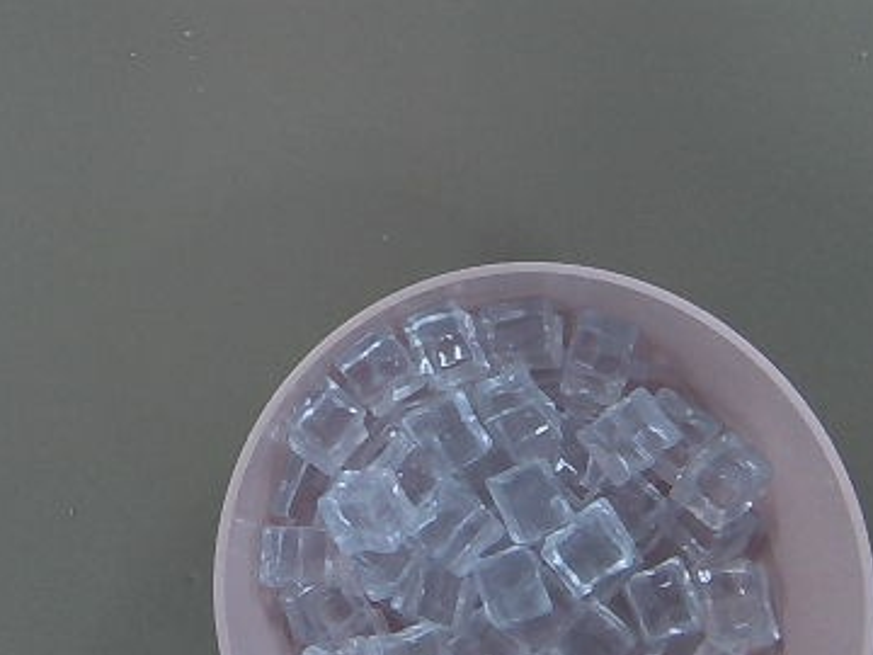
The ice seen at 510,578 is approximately 22 mm in width.
